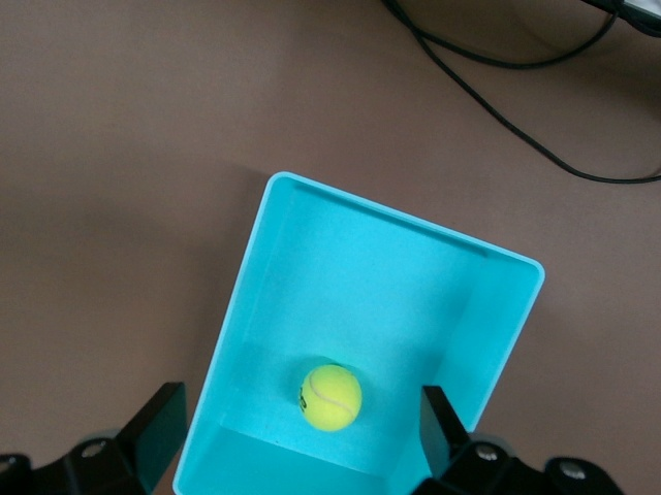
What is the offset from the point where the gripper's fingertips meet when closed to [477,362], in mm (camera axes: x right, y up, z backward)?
(147, -47, -211)

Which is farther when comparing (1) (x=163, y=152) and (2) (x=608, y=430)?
(2) (x=608, y=430)

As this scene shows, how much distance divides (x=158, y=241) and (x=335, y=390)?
0.24 metres

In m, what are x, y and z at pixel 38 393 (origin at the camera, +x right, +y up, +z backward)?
(-0.342, -0.168, -0.459)

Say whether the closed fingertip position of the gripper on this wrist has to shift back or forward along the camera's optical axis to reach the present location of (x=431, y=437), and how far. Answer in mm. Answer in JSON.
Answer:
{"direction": "back", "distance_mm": 33}

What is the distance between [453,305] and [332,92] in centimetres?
26.0

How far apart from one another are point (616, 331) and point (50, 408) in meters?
0.65

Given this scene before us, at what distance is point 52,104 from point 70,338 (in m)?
0.25

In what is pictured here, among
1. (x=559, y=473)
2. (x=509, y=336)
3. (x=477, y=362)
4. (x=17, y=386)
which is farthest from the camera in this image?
(x=17, y=386)

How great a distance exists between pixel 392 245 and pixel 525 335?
0.18 metres

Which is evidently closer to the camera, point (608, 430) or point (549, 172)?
point (549, 172)

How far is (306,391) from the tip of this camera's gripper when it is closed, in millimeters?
256

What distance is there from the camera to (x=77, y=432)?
46.8 cm

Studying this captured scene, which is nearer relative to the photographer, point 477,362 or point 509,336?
point 509,336

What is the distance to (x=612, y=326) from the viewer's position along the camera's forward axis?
439 millimetres

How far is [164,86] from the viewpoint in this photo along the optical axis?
1.315 feet

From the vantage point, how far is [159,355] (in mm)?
451

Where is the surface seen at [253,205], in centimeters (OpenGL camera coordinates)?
(-8.4, 4.6, -42.1)

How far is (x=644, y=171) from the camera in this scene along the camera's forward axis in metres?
0.41

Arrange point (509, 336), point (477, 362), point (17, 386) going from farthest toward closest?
point (17, 386) → point (477, 362) → point (509, 336)

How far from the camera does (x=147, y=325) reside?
44.5 centimetres

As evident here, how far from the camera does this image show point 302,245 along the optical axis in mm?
427

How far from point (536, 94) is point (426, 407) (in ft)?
1.24

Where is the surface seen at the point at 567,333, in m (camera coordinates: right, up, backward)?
(0.261, -0.094, -0.441)

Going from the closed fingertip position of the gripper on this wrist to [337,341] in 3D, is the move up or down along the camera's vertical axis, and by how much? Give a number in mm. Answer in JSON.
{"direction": "down", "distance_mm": 44}

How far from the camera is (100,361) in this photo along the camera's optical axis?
1.484 feet

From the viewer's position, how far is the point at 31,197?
42.1 centimetres
